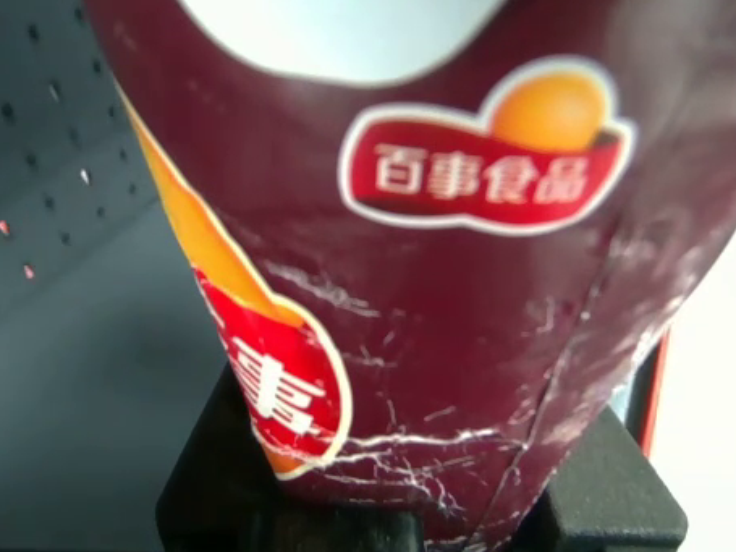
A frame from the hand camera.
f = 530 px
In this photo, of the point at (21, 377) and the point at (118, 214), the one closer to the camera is the point at (21, 377).
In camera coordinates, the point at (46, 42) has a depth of 224 mm.
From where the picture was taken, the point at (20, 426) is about 214 mm away.
